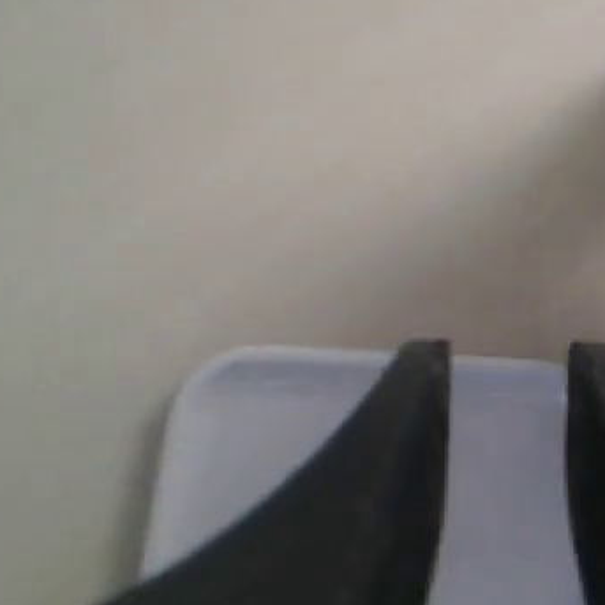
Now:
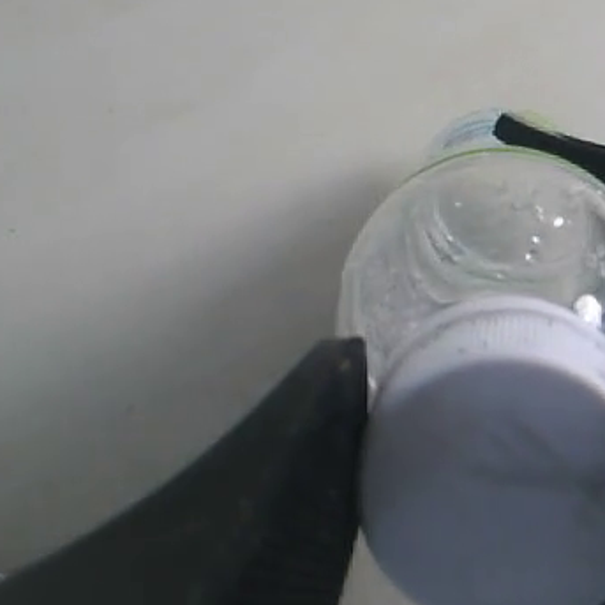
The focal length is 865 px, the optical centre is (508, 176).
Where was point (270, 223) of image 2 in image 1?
[552, 129]
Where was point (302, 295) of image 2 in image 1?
[585, 173]
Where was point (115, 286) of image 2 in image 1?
[467, 185]
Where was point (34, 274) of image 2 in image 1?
[417, 184]
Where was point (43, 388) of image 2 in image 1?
[442, 254]
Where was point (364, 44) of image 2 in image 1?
out of view
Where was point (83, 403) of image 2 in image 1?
[468, 260]
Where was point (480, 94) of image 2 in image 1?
out of view
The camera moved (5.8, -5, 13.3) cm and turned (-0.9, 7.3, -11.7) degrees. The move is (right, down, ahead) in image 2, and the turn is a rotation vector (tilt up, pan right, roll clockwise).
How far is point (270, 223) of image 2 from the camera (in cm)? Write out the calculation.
Same point in image 1: (552, 129)
Lens distortion: small
Without the rotation = (552, 129) rotated by (0.9, -7.3, 11.7) degrees = (452, 114)
Disparity in x = 452 - 270 = 182 px
Pixels from centre = 452 - 508 = -56 px
Depth = (focal length × move right - pixels from centre × move ahead) / disparity = (865 × 5.8 - (-56) × 13.3) / 182 = (5017 - (-744.8)) / 182 = 5761.8 / 182 = 31.7 cm
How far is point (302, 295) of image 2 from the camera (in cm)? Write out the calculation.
Same point in image 1: (585, 173)
Lens distortion: small
Without the rotation = (585, 173) rotated by (0.9, -7.3, 11.7) degrees = (476, 164)
Disparity in x = 476 - 302 = 174 px
Pixels from centre = 476 - 508 = -32 px
Depth = (focal length × move right - pixels from centre × move ahead) / disparity = (865 × 5.8 - (-32) × 13.3) / 174 = (5017 - (-425.6)) / 174 = 5442.6 / 174 = 31.3 cm
